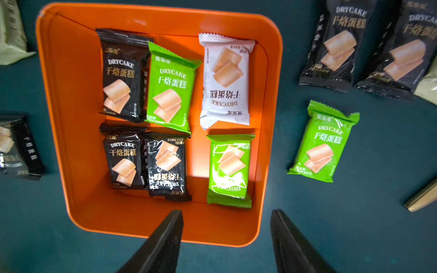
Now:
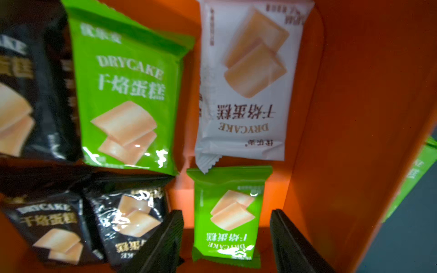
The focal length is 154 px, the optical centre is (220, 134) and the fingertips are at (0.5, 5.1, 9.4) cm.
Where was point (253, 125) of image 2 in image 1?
[229, 102]
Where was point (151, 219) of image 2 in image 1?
[176, 158]
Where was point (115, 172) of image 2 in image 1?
[157, 131]
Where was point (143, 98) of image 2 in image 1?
[176, 87]
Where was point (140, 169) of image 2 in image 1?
[172, 128]
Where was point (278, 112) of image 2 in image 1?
[241, 95]
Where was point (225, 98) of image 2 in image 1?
[214, 87]
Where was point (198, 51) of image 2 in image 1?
[202, 67]
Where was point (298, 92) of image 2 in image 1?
[257, 87]
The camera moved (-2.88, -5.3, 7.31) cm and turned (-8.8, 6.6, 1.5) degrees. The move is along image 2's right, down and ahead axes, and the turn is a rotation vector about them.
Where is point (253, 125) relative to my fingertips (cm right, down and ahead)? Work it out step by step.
Match in image 1: (229, 102)
Lens distortion: small, but non-square pixels can throw off triangulation
Depth by eye ≈ 8.4 cm
Right of the camera = (x - centre x) * depth / focal length = (253 - 220) * 8.4 / 154 = 1.8 cm
Down from the camera = (y - centre y) * depth / focal length = (125 - 134) * 8.4 / 154 = -0.5 cm
Offset = (right, down, depth) - fingertips = (1.8, -0.5, 8.4) - (0.5, 5.1, 9.4) = (1.3, -5.6, -1.0) cm
If I closed now, would that point be between the fingertips? no
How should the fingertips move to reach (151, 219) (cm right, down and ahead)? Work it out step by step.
Match in image 1: (176, 158)
Lens distortion: small
Corrected for the turn = (176, 158) rotated by (8.8, -6.6, -1.5) degrees = (157, 136)
Disparity in y = 136 - 219 = -83 px
Pixels from centre = 136 - 134 = 2 px
Depth = (focal length * move down - pixels from centre * move ahead) / disparity = (154 * (-5.3) - 2 * 7.31) / (-83) = (-816.2 - 14.62) / (-83) = -830.82 / (-83) = 10.0 cm
Right of the camera ≈ -4.5 cm
Down from the camera ≈ 5.2 cm
Offset = (right, down, depth) - fingertips = (-4.5, 5.2, 10.0) - (0.5, 5.1, 9.4) = (-5.0, 0.1, 0.6) cm
If I closed now, would that point be between the fingertips? no
